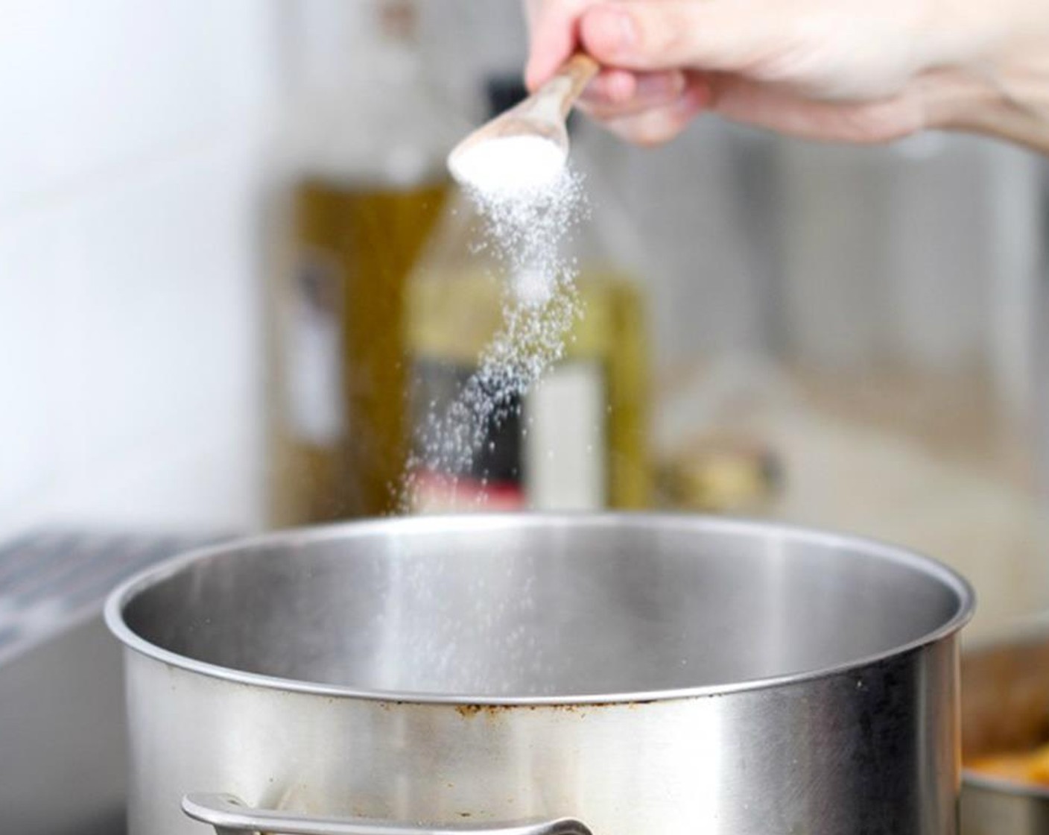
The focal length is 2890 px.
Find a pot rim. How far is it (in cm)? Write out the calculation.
Pixel: (533, 518)
Edge pixels: (105, 613), (974, 593)
Apparent size = sqrt((974 - 105)^2 + (613 - 593)^2) = 869 px
Physical size ≈ 25.9 cm
Depth = focal length * physical size / apparent size = 2890 * 25.9 / 869 = 86.1 cm
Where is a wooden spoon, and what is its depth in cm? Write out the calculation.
Pixel: (537, 112)
Edge pixels: (449, 169), (599, 69)
Apparent size = sqrt((599 - 449)^2 + (169 - 69)^2) = 180 px
Physical size ≈ 5.6 cm
Depth = focal length * physical size / apparent size = 2890 * 5.6 / 180 = 89.9 cm
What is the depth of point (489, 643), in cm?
93.3
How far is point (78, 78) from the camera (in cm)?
124.7
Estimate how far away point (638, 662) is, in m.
0.932
